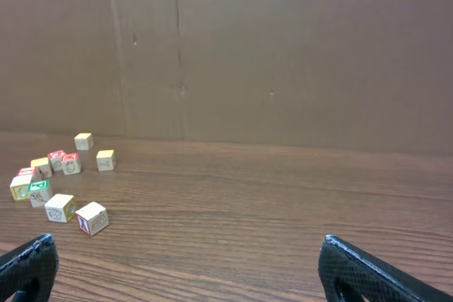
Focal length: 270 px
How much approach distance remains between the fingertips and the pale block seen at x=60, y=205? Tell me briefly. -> 25 cm more.
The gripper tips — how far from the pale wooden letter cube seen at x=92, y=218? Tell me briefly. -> 30 cm away.
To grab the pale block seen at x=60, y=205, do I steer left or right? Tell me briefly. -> My answer: left.
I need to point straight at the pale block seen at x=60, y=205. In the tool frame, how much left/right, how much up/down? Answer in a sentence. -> To center the pale block seen at x=60, y=205 on the tool axis, the gripper moves 18 cm left and 16 cm down.
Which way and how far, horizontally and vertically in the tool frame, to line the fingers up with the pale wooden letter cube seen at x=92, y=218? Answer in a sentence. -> It's 13 cm left and 16 cm down in the gripper's frame.
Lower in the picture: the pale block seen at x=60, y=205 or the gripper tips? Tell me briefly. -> In the picture, the gripper tips appear lower than the pale block seen at x=60, y=205.
